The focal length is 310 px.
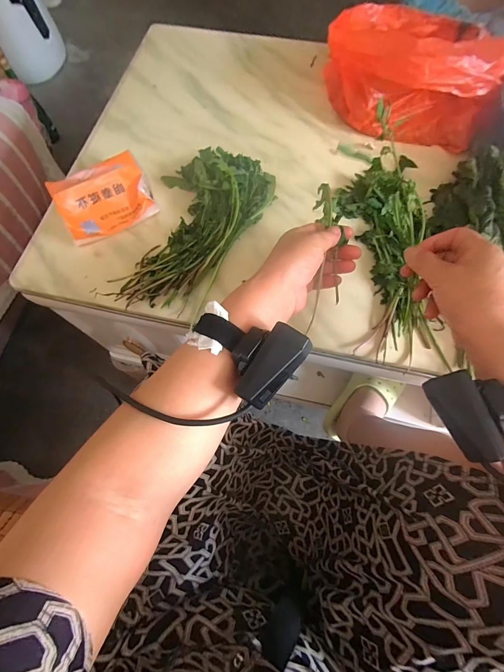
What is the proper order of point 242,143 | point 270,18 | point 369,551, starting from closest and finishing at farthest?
point 369,551
point 242,143
point 270,18

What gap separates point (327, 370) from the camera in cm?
75.0

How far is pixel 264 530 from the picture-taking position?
482 mm

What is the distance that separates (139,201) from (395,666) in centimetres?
59.7

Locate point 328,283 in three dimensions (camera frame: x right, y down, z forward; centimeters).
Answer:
(9.2, -6.3, 37.5)

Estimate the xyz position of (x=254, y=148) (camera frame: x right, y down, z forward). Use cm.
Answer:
(0.5, -31.8, 53.1)

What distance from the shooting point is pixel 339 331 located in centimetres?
40.7

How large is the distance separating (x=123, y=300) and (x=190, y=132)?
34.4 centimetres

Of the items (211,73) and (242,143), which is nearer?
(242,143)

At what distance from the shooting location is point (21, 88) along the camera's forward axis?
3.361 feet

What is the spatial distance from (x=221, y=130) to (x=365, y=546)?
0.651m

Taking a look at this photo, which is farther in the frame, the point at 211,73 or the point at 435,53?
the point at 211,73

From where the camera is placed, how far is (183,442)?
240 millimetres

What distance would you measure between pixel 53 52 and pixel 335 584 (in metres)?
2.212

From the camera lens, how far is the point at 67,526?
0.195 m

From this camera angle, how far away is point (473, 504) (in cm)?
25.6

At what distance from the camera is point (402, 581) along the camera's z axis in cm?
27.7

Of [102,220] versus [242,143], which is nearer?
[102,220]

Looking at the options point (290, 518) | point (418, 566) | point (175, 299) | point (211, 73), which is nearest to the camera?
point (418, 566)

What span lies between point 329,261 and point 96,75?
1.851m

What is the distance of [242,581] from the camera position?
1.288 feet

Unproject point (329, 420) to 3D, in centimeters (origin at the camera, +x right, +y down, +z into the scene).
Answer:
(17.8, 19.4, 71.0)

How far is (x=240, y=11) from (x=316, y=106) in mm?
1531
